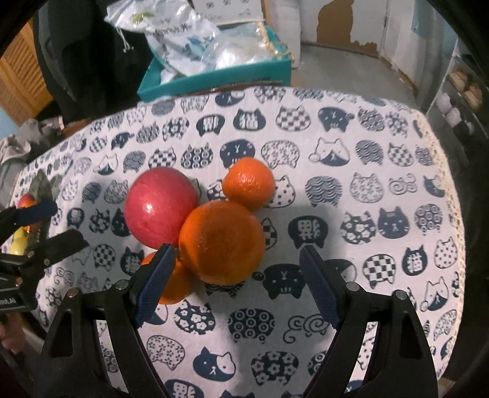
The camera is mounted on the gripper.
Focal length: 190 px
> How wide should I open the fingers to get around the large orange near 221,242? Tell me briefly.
2.5 in or so.
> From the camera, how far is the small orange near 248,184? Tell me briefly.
6.1 in or so.
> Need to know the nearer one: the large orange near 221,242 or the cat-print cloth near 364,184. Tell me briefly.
The large orange is in front.
